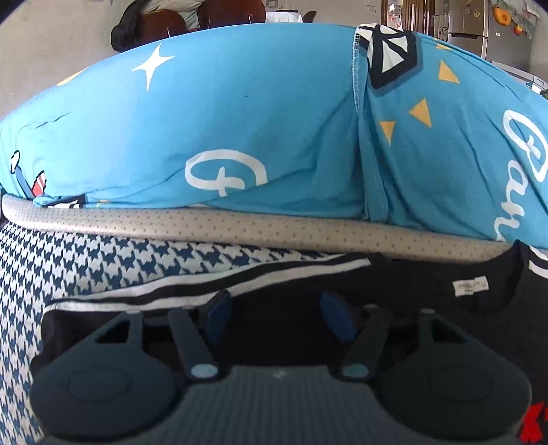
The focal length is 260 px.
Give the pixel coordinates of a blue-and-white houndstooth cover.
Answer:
(51, 259)

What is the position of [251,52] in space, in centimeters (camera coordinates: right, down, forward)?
(-2.2, -14.5, 16.2)

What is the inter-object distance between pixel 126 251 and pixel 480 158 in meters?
0.324

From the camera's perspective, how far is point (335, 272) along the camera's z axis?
169 millimetres

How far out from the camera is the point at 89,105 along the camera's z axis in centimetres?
19.5

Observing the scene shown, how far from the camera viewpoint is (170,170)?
214mm

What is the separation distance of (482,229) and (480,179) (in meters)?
0.051

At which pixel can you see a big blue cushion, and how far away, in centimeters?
(239, 113), 18.3 centimeters

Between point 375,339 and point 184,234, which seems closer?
point 375,339

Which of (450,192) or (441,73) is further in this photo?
(450,192)

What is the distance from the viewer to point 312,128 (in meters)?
0.177

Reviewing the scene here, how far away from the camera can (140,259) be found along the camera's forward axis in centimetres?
19.5

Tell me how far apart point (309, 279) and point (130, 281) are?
140 mm

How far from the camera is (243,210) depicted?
0.215 m

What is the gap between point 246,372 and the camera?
5.9cm

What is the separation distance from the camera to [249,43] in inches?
6.31

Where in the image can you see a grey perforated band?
[239, 225]

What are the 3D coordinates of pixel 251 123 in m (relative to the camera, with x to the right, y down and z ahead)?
(-0.022, -0.088, 0.185)

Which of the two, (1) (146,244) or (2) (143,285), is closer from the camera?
(2) (143,285)

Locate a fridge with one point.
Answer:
[469, 24]

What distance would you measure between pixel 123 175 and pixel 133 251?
8.5 centimetres
